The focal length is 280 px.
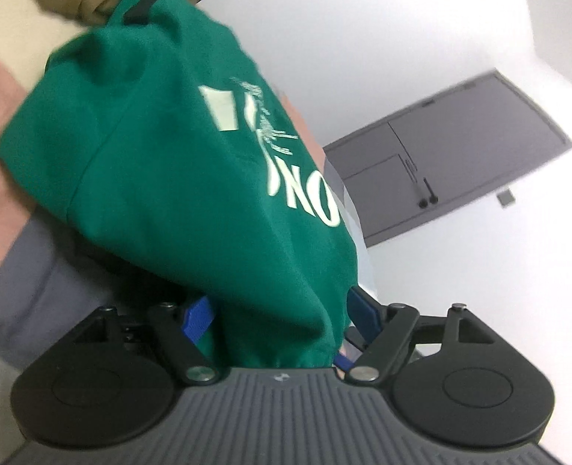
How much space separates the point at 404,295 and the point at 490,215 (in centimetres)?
63.6

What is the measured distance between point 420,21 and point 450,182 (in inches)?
39.95

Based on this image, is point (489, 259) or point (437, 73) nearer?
point (489, 259)

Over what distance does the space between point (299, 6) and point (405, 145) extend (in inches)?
42.62

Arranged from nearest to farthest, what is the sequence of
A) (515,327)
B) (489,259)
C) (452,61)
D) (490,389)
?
(490,389) < (515,327) < (489,259) < (452,61)

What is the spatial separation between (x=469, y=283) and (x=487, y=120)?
1.106m

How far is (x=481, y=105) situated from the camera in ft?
4.694

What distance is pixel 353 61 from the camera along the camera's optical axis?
1.413 m

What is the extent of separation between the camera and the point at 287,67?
1.427m

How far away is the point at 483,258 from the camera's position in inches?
43.97

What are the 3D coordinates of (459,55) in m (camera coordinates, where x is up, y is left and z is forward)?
(1.204, -1.186, 1.330)

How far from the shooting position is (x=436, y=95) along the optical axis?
1610 mm

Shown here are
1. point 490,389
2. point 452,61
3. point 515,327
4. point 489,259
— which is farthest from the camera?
point 452,61

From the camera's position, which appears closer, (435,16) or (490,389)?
(490,389)

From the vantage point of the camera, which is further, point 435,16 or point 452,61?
point 452,61

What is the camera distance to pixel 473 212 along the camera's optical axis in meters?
1.232

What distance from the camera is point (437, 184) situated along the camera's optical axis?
4.618 ft

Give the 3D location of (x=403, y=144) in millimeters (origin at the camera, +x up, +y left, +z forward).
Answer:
(575, -772, 1651)

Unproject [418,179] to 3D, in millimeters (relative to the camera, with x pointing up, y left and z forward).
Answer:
(310, -774, 1486)

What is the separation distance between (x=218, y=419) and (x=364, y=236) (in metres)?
1.542

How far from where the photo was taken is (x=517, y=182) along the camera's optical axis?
1.128 meters

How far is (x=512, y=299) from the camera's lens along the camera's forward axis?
0.961m

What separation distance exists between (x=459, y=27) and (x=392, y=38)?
526mm
